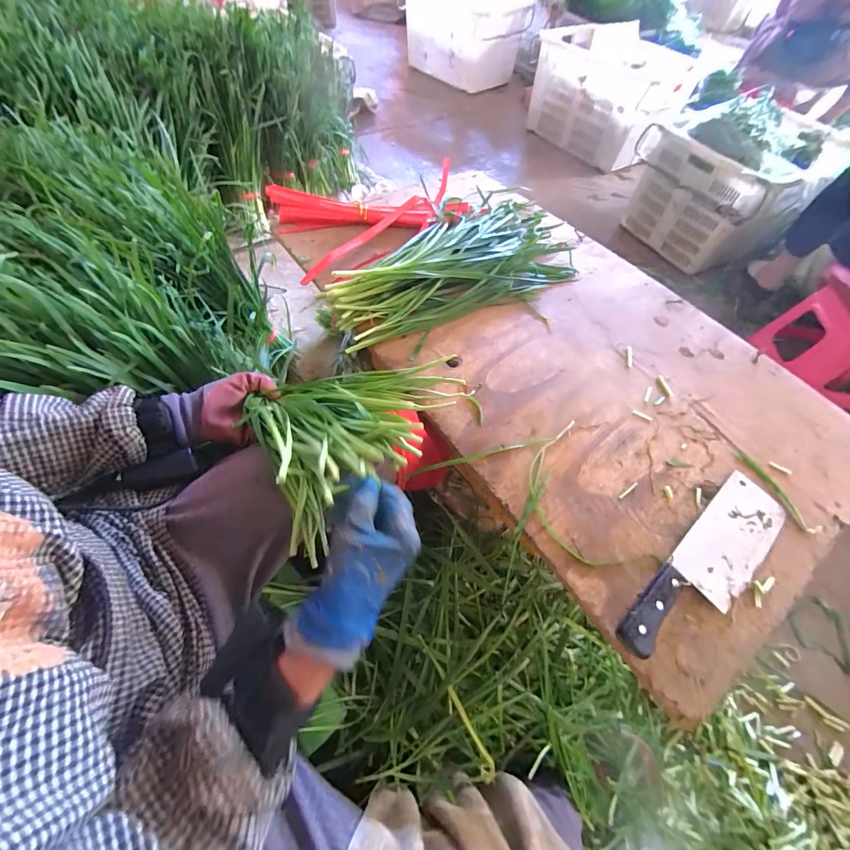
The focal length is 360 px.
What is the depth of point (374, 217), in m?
0.637
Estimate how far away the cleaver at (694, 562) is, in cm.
37.3
